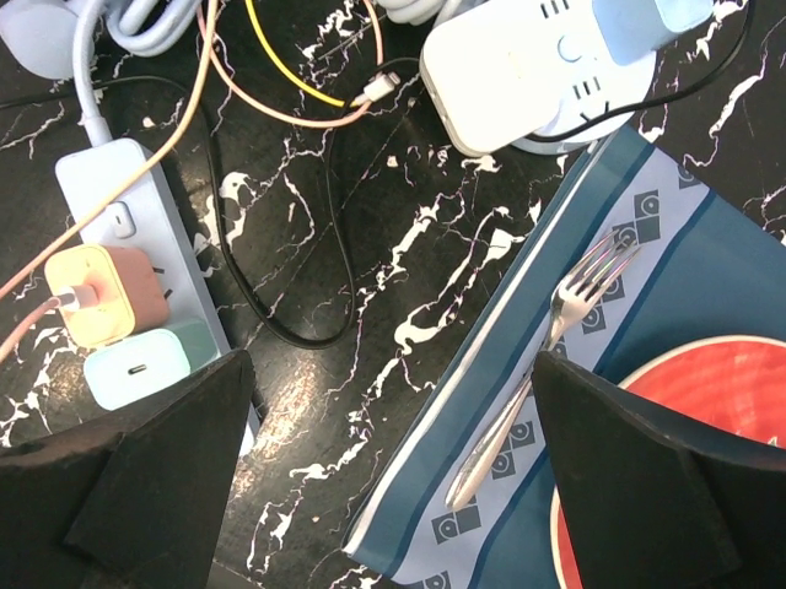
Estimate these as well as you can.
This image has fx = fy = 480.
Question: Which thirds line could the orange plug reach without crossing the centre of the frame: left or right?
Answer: Left

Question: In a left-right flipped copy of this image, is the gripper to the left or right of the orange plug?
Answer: Left

